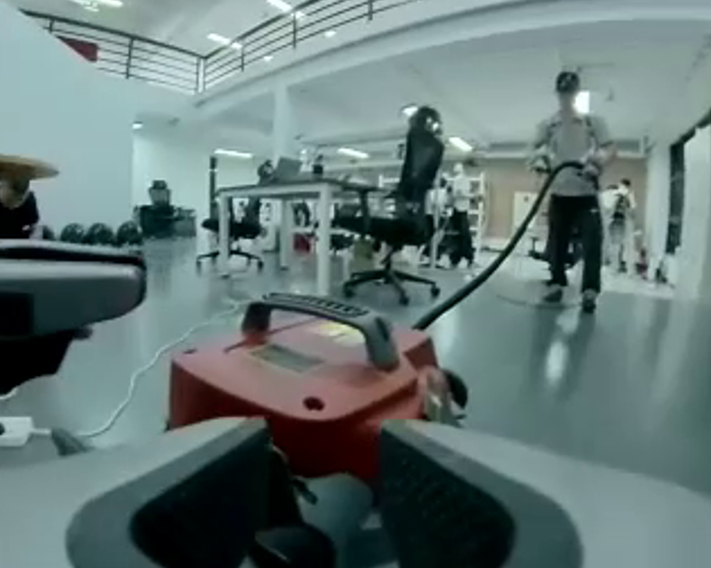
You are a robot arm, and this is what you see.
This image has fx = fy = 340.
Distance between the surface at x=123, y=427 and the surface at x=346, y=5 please About 5.51 m, straight-line.
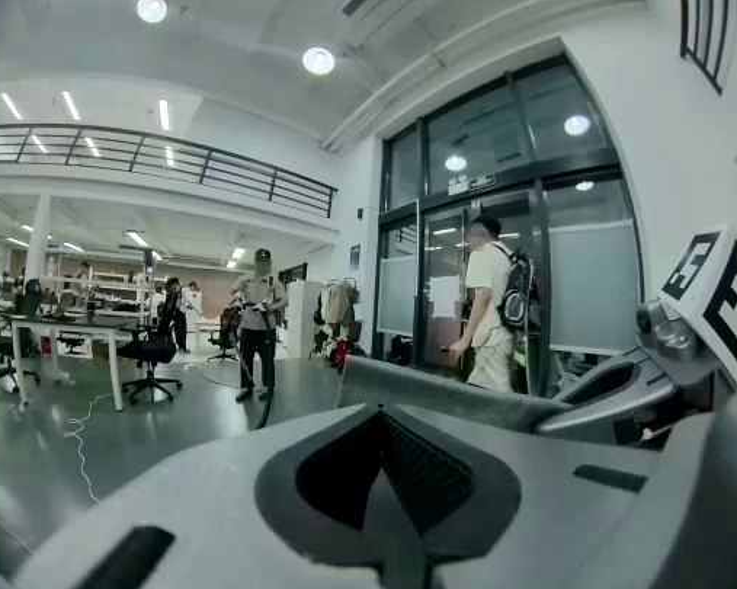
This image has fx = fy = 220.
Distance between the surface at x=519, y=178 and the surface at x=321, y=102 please About 4.20 m, straight-line.
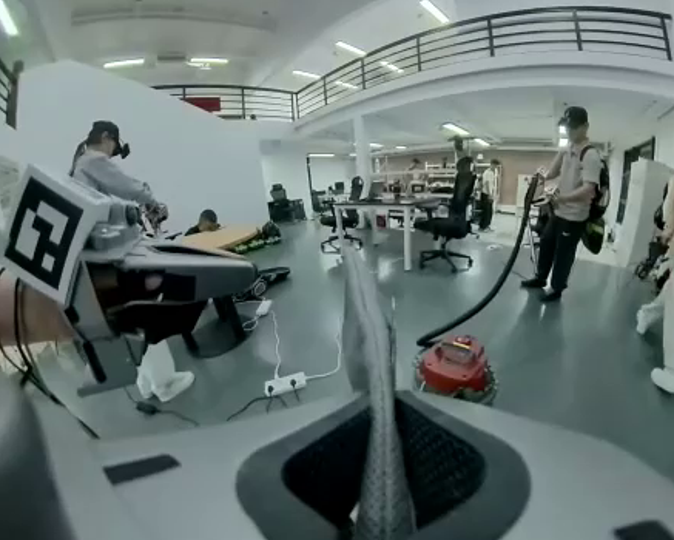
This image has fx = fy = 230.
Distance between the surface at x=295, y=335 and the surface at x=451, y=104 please About 4.52 m, straight-line.
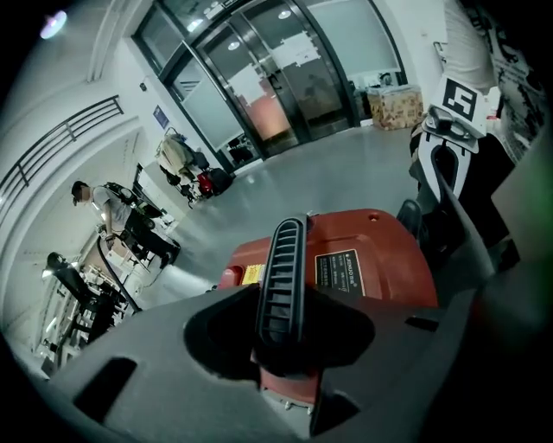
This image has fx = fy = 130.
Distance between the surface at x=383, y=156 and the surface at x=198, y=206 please About 3.27 m, straight-line.
